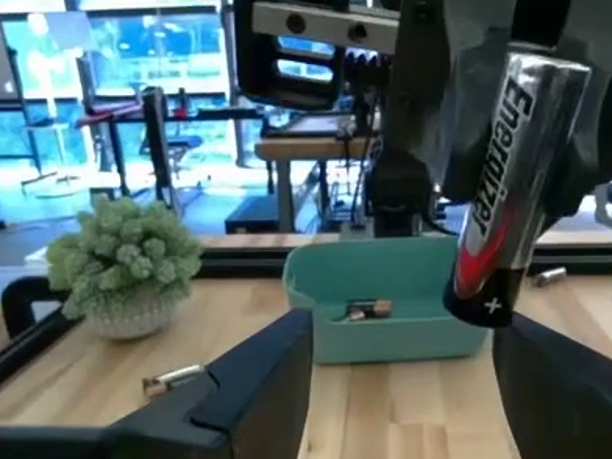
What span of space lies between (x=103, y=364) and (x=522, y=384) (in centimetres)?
49.6

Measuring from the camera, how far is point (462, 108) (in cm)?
9.1

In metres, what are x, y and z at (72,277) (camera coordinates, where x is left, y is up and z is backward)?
(0.219, -0.046, -0.502)

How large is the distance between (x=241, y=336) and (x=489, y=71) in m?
0.479

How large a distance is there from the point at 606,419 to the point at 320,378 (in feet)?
1.346

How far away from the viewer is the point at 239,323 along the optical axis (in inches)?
22.49

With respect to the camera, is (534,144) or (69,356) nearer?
(534,144)

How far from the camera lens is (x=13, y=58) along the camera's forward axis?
4207 millimetres

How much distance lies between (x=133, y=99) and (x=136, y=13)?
0.662m

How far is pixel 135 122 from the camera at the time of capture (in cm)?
419.6

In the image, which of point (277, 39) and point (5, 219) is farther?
point (5, 219)

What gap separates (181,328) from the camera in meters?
0.570

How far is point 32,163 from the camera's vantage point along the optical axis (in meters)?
4.513

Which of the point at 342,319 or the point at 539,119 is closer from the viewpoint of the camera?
the point at 539,119

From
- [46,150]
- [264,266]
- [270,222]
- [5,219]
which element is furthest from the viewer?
[46,150]

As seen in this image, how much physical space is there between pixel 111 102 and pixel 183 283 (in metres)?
4.276

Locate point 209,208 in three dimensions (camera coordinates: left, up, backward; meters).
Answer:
(0.708, 0.155, -3.918)

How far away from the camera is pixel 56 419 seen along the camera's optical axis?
1.416ft

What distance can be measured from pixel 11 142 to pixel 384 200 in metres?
4.624

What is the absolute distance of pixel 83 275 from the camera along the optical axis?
1.635ft

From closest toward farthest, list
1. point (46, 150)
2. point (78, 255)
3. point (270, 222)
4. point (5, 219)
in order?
point (78, 255), point (270, 222), point (5, 219), point (46, 150)

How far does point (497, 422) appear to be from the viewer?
1.224 feet

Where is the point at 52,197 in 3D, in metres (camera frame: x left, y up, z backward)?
(2.064, 0.258, -4.399)
